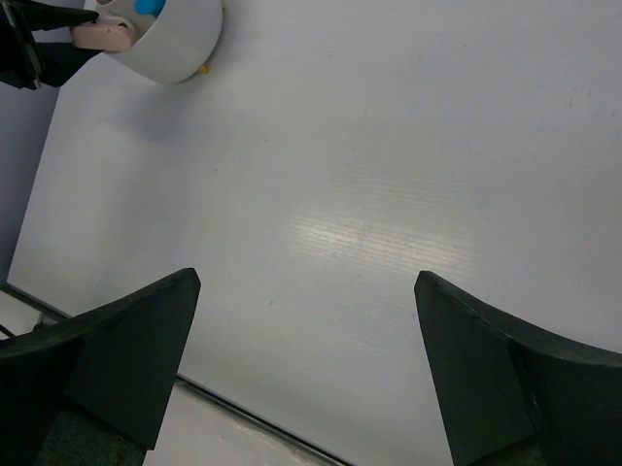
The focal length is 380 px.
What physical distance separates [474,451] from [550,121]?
28.3 centimetres

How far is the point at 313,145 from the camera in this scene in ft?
1.30

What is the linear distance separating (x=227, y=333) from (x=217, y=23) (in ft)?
1.22

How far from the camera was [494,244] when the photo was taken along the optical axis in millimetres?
299

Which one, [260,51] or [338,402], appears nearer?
[338,402]

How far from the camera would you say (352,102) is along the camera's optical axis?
15.08 inches

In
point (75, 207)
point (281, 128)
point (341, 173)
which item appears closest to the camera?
point (341, 173)

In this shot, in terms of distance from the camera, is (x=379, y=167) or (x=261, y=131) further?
(x=261, y=131)

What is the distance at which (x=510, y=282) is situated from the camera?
0.948ft

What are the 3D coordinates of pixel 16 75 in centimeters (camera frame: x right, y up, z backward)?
(-30.2, 15.5, -37.6)

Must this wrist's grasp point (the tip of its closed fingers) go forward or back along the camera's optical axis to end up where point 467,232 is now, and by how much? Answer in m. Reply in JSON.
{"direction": "forward", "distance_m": 0.161}

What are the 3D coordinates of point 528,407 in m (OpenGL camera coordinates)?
(0.038, -0.032, -0.069)

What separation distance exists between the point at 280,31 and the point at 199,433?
45.8 cm

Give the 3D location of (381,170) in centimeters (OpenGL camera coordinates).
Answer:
(5.8, 5.6, -35.5)

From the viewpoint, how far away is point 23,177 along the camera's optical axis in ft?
2.25

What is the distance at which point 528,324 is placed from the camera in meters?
0.09

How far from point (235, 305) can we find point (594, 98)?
14.52 inches

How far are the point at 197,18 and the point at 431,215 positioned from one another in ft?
1.14

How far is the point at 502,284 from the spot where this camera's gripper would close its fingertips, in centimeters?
20.5

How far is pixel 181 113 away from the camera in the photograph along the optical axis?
507 mm

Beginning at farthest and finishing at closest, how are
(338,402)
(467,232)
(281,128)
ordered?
(281,128), (338,402), (467,232)

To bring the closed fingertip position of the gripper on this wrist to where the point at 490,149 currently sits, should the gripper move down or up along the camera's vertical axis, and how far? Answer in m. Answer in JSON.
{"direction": "up", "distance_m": 0.086}

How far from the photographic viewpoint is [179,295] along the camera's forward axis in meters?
0.13

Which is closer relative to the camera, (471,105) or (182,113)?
(471,105)

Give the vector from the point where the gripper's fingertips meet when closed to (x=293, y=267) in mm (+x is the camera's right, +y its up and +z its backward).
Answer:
(-21, -18, -234)

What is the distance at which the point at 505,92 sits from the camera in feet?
1.03

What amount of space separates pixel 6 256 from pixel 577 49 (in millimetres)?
883
